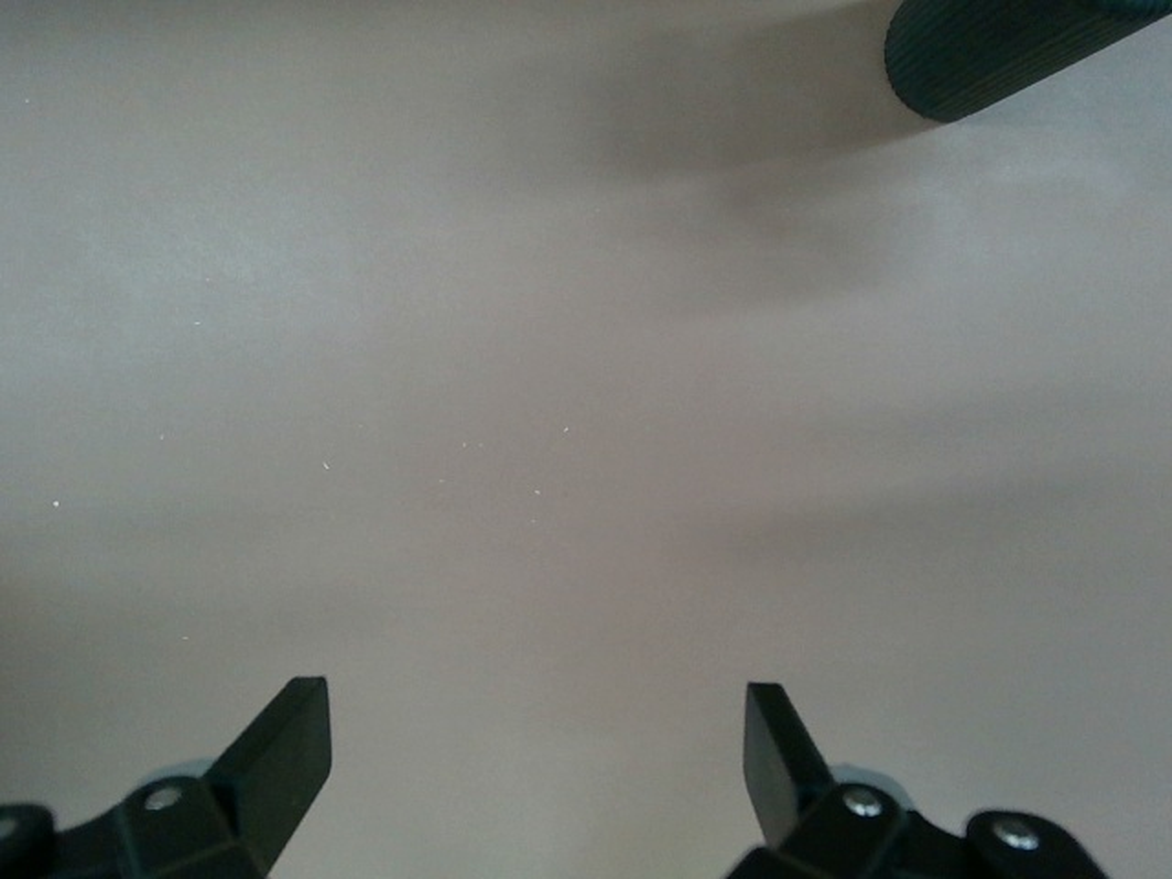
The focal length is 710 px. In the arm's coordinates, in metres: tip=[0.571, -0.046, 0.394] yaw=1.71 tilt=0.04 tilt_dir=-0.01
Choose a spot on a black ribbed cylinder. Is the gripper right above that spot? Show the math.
Black ribbed cylinder: at (1024, 55)
Spot straight below the gripper: (574, 439)
Gap right in the picture ~ 0.255 m
Gap up in the picture ~ 0.231 m
Picture right, in the arm's axes = (cos(yaw), sin(yaw)) = (cos(1.71), sin(1.71)) = (-0.139, 0.990)
Picture up, in the arm's axes = (-sin(yaw), cos(yaw)) = (-0.990, -0.139)
Move = gap right * picture right + gap up * picture up = 0.255 * (-0.139, 0.990) + 0.231 * (-0.990, -0.139) = (-0.264, 0.220) m
New position = tip + move = (0.571, -0.046) + (-0.264, 0.220) = (0.307, 0.174) m
Distance to move = sqrt((-0.264)**2 + 0.220**2) = 0.344 m
Lined up (within 0.02 m)? 0.344 >= 0.02, so no
